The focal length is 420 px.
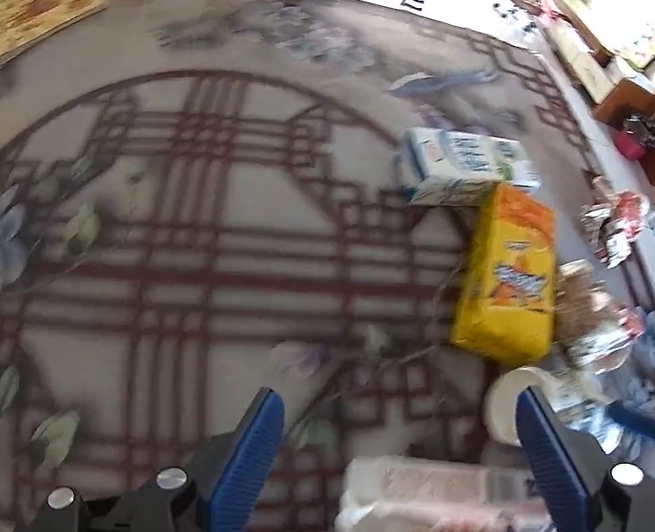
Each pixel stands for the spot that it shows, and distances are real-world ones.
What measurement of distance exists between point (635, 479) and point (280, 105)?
356mm

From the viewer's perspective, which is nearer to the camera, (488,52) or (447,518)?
(447,518)

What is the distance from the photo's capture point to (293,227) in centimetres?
28.5

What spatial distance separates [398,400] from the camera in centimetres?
23.9

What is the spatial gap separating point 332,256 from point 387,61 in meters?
0.271

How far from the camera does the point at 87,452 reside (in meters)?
0.186

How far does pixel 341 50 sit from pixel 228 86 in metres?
0.142

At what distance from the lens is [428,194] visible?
0.999 ft

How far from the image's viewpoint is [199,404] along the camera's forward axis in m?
0.215

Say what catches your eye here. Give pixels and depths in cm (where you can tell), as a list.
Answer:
- torn pink-and-white carton [447,525]: 14.9 cm
- table [148,280]: 24.4 cm
- patterned yellow box [36,15]

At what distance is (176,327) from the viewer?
234 millimetres

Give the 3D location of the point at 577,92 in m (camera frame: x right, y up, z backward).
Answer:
(1.607, 1.201, -2.232)

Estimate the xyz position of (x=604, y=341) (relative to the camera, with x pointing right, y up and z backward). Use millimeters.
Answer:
(184, -50, -230)

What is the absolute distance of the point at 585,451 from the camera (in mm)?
74

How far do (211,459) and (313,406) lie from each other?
5.80 inches

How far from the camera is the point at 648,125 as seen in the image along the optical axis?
6.034 ft

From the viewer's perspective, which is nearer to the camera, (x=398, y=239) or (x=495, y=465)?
(x=495, y=465)

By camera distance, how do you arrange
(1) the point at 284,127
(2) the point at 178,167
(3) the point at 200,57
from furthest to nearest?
(3) the point at 200,57 > (1) the point at 284,127 > (2) the point at 178,167
